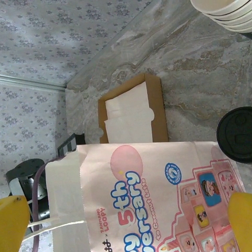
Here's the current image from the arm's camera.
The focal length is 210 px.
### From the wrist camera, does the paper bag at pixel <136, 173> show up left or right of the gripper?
right

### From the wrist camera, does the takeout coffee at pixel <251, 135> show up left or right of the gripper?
right

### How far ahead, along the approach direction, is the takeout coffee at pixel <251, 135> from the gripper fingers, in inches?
7.7 in

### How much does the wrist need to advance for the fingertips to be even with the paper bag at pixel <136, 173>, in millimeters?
116 mm

